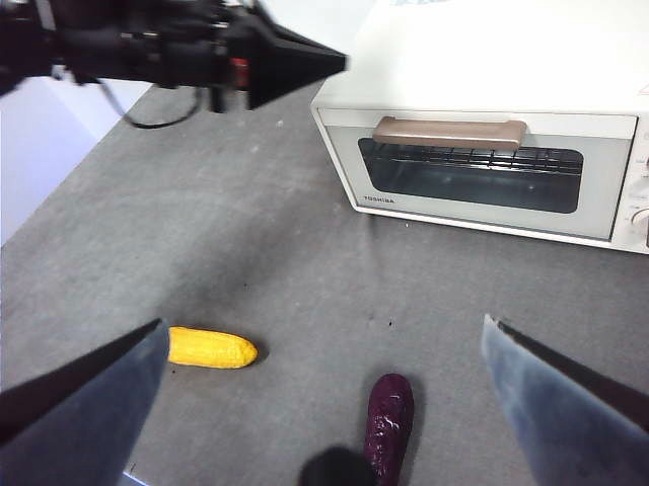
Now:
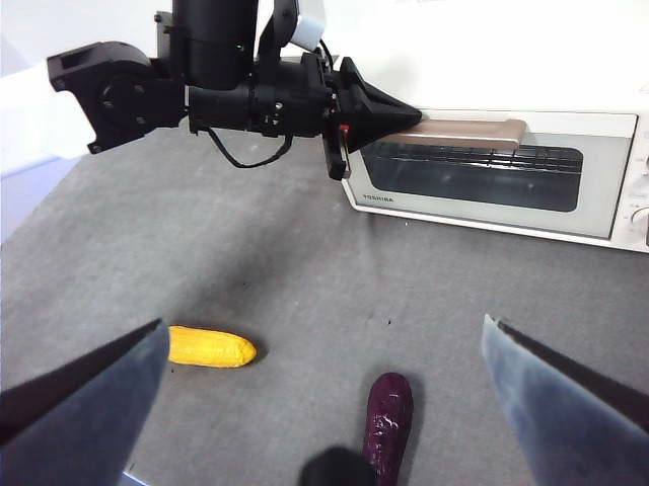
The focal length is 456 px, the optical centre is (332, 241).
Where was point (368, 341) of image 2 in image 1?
[369, 342]
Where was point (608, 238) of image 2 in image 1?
[609, 239]
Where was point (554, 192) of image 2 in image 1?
[554, 194]
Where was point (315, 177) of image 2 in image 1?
[316, 178]
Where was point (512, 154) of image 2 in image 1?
[513, 155]
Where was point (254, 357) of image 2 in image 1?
[255, 358]
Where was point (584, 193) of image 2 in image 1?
[584, 195]
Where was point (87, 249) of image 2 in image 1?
[88, 250]
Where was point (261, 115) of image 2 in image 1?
moved
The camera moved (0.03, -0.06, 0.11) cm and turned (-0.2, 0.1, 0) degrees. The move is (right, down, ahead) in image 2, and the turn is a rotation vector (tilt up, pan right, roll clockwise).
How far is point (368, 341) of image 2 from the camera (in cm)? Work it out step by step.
In image 1: (369, 342)
Lens distortion: small
With the camera's turn undone = (369, 342) rotated by (0.2, -0.1, 0) degrees = (368, 340)
Shift in y = 340 - 341 = -1 px, too small to triangulate
Estimated depth ≈ 50.9 cm
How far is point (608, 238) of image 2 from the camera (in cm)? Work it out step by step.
In image 1: (609, 239)
Lens distortion: small
With the camera's turn undone = (609, 239) rotated by (0.2, -0.1, 0) degrees = (608, 237)
Shift in y = 237 - 238 = -1 px, too small to triangulate
Estimated depth ≈ 45.6 cm
